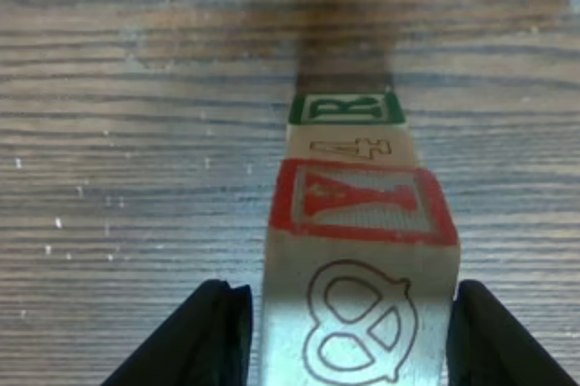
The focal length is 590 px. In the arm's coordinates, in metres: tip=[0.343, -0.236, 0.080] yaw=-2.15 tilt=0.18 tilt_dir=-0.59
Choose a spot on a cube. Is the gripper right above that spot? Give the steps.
Cube: pixel (359, 234)
Where the gripper would land: (322, 315)
Error right in the image ≈ 0.005 m
Error up in the image ≈ 0.015 m
Image right, in the arm's axes = (cos(yaw), sin(yaw)) = (cos(-2.15), sin(-2.15)) = (-0.547, -0.837)
Image up, in the arm's axes = (-sin(yaw), cos(yaw)) = (0.837, -0.547)
Move = error right · image right + error up · image up = 0.005 · (-0.547, -0.837) + 0.015 · (0.837, -0.547) = (0.010, -0.012) m
Goal = tip + move = (0.343, -0.236) + (0.010, -0.012) = (0.353, -0.248) m
Distance to move = √(0.010² + (-0.012)²) = 0.016 m
Lined up (within 0.02 m)? 0.016 < 0.02, so yes
